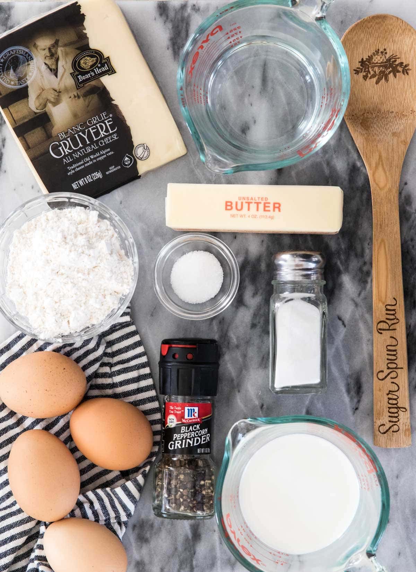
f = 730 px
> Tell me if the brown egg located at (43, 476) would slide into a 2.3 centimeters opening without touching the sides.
no
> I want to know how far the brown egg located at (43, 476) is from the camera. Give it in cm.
Maybe 46 centimeters.
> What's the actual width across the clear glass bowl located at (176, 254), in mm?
Probably around 62 millimeters.
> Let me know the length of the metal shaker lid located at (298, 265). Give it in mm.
Roughly 34 millimeters.
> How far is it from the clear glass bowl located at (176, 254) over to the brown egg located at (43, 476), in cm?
About 17 centimeters.
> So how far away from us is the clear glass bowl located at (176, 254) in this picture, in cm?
52 centimeters from the camera.
